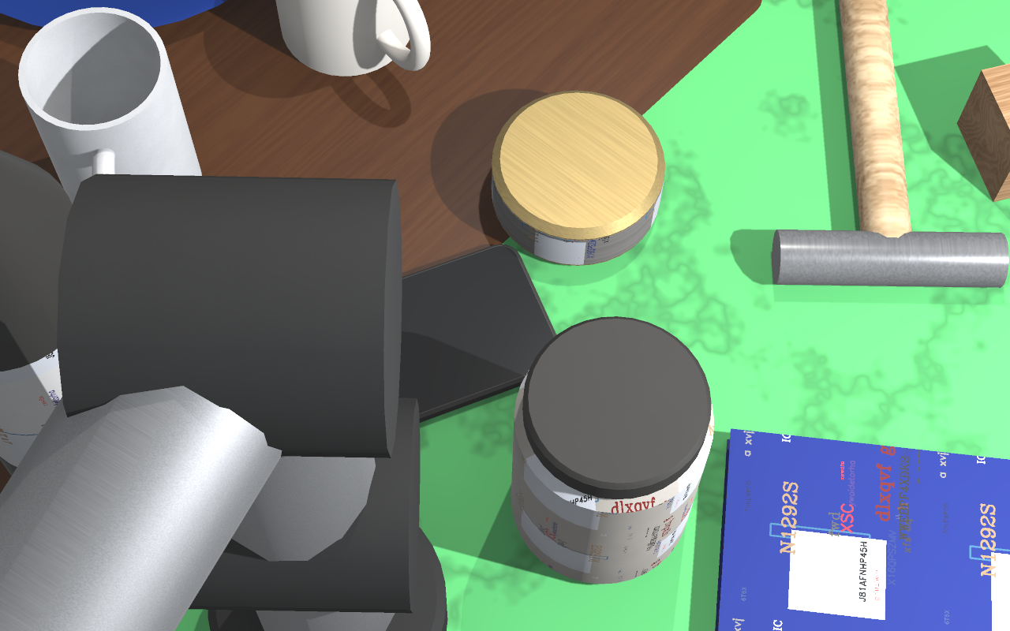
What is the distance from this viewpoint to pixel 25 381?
0.66 metres

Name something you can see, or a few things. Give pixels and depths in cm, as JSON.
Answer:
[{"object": "mug", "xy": [103, 87], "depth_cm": 82.7}, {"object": "jar", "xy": [609, 448], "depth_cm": 66.9}]

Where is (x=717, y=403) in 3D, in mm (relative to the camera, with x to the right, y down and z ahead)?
(101, 42, 810)

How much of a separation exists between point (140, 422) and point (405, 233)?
1.352 feet

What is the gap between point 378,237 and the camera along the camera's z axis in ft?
1.47

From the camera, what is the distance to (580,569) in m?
0.75

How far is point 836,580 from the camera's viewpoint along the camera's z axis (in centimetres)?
75.7

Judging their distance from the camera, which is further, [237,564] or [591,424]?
[591,424]

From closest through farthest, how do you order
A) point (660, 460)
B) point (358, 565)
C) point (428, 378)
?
point (358, 565)
point (660, 460)
point (428, 378)

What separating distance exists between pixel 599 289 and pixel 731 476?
119mm

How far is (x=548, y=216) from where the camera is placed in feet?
2.67

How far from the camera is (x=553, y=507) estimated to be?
2.286 feet

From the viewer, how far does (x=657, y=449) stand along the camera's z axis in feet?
2.19

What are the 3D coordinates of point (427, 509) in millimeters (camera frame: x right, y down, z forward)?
(-36, 90, 785)

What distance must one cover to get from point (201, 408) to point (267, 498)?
0.09 metres

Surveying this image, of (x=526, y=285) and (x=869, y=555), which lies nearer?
(x=869, y=555)

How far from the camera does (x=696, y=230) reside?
0.85 meters

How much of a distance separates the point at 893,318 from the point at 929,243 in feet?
0.13
